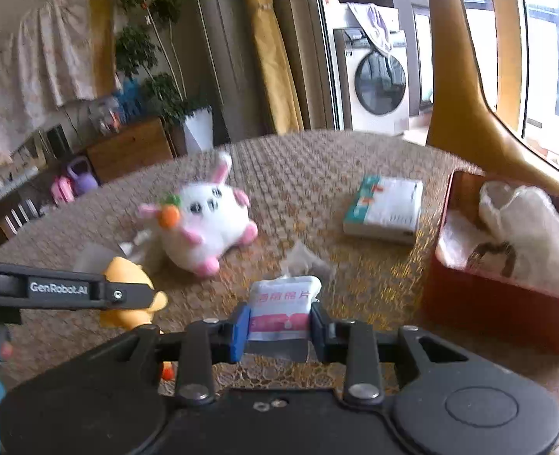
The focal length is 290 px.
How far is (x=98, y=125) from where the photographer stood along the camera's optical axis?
1509mm

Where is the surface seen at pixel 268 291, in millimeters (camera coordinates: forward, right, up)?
(140, -6, -32)

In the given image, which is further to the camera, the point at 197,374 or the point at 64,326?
the point at 64,326

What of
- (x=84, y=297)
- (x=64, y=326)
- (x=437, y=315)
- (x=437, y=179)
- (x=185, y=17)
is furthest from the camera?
(x=185, y=17)

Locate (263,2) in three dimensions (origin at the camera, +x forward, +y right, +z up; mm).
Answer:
(1240, -90, 1253)

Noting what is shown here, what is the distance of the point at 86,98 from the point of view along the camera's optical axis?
4.612 ft

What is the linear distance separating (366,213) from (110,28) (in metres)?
1.97

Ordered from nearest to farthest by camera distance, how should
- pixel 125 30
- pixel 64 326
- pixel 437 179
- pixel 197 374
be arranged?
pixel 197 374 → pixel 64 326 → pixel 437 179 → pixel 125 30

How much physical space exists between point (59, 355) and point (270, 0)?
1769 mm

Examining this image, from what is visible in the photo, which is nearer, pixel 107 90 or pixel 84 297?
pixel 84 297

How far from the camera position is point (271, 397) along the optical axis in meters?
0.05

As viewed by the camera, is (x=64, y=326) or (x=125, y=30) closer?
(x=64, y=326)

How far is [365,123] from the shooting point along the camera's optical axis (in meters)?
1.80

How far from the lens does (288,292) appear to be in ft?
0.45

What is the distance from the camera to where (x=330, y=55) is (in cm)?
141.7

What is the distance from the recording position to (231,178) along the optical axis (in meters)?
0.52

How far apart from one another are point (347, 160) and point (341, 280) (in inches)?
11.37

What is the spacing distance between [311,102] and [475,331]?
1627 mm

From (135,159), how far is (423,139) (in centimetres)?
202.6

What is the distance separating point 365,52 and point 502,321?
72.53 inches

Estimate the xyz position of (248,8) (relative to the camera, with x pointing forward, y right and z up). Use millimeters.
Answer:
(1281, -179, 1246)

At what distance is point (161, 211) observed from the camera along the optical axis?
10.89 inches

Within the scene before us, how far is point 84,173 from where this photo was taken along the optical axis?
147.4cm
